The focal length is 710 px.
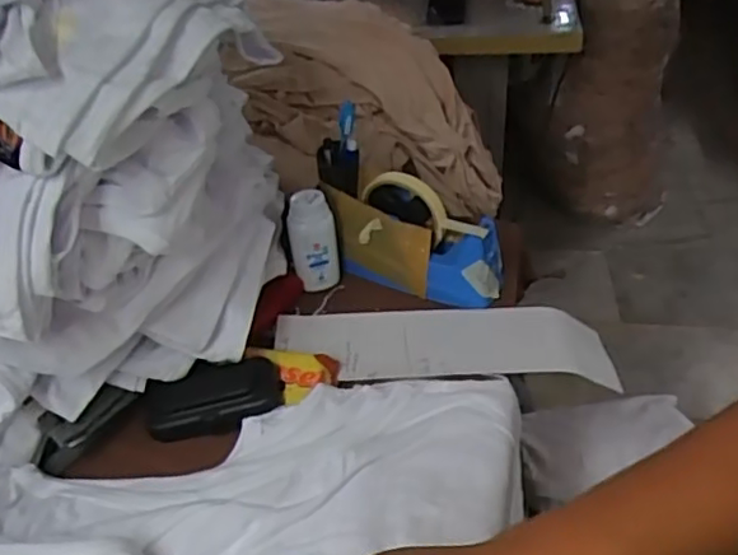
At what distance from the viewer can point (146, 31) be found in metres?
0.421

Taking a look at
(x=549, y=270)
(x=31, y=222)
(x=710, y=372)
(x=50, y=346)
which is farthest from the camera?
(x=549, y=270)

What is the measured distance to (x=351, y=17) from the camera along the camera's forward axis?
0.895m

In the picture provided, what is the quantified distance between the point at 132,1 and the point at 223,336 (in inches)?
10.34

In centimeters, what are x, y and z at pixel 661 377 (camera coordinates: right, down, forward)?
(67.4, 23.1, 164.6)

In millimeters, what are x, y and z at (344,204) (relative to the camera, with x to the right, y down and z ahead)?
(-24, -70, 684)

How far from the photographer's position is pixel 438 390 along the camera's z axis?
1.929 ft

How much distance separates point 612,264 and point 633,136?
0.344m

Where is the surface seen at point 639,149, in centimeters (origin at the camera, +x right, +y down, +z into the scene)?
(72.9, -34.5, 192.3)

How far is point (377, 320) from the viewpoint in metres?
0.678

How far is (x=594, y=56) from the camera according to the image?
64.94 inches

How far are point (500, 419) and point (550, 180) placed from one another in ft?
4.950

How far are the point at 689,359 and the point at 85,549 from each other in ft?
5.042

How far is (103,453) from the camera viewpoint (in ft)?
1.865

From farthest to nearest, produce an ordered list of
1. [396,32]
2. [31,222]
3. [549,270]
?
[549,270], [396,32], [31,222]

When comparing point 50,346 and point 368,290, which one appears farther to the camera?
point 368,290

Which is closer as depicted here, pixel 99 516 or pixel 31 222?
pixel 31 222

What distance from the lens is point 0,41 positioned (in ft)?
1.292

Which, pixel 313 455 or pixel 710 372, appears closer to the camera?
pixel 313 455

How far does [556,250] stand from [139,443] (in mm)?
1578

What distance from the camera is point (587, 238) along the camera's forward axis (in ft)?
6.628

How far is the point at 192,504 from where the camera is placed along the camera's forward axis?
0.507 m

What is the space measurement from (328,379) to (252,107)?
351 millimetres
